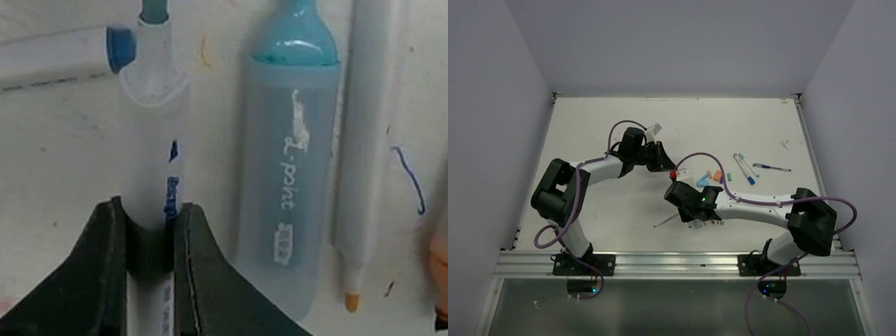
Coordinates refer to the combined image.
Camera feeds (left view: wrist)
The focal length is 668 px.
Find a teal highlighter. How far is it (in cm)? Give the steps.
Location: (288, 154)
Opposite edges: (242, 137), (332, 146)
Span in the image = sqrt((332 - 242)**2 + (146 - 137)**2) = 90 px
Physical span ~ 2.4 cm
Depth = focal length * physical span / span in the image = 668 * 2.4 / 90 = 17.8 cm
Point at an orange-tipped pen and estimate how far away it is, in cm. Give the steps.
Location: (372, 114)
Opposite edges: (342, 115), (392, 120)
Span in the image = sqrt((392 - 342)**2 + (120 - 115)**2) = 50 px
Physical span ~ 1.4 cm
Depth = focal length * physical span / span in the image = 668 * 1.4 / 50 = 18.7 cm
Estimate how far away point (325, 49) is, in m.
0.17
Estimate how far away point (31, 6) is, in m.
0.18
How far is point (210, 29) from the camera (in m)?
0.18
